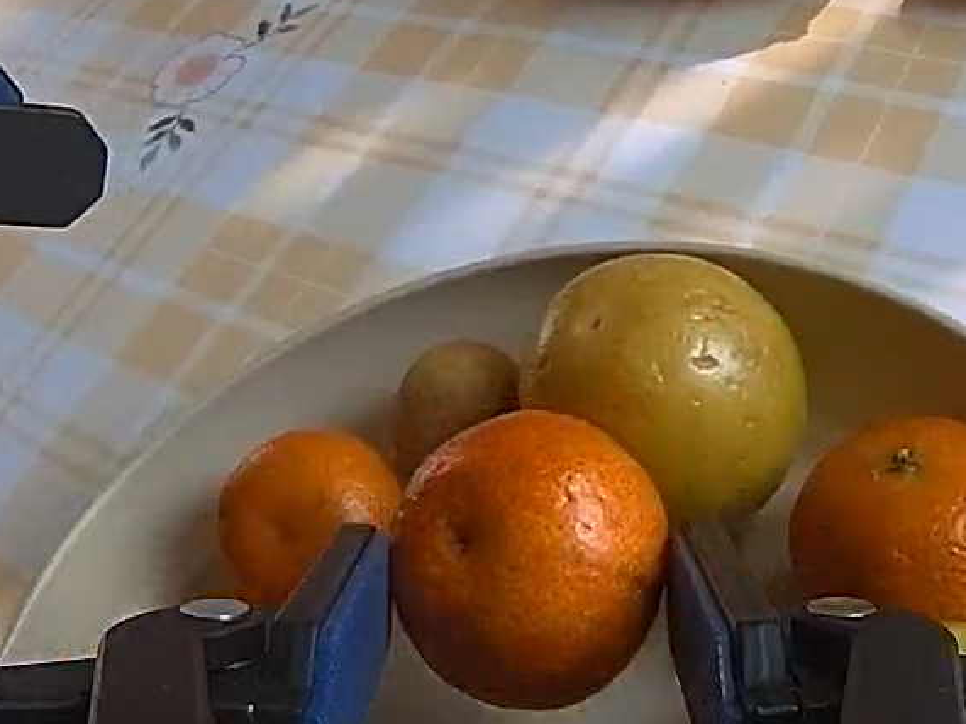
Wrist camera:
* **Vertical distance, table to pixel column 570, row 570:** 8 centimeters.
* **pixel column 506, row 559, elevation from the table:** 8 centimeters.
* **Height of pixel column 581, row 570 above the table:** 8 centimeters.
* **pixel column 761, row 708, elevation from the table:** 10 centimeters.
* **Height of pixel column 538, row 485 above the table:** 8 centimeters.
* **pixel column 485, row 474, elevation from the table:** 8 centimeters.
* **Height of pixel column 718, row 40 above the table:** 0 centimeters.
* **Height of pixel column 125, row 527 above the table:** 2 centimeters.
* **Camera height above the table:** 19 centimeters.
